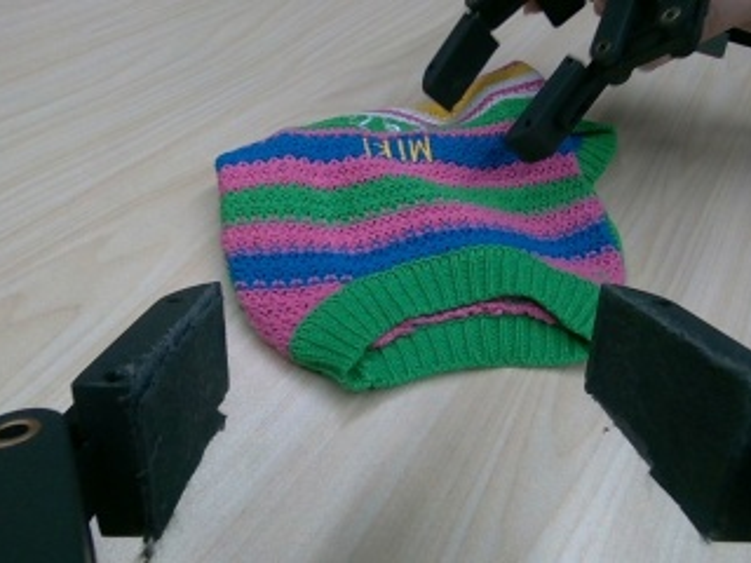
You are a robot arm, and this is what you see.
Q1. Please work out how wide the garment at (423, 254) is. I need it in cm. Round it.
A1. About 16cm.

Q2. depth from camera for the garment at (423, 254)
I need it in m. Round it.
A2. Roughly 0.19m.

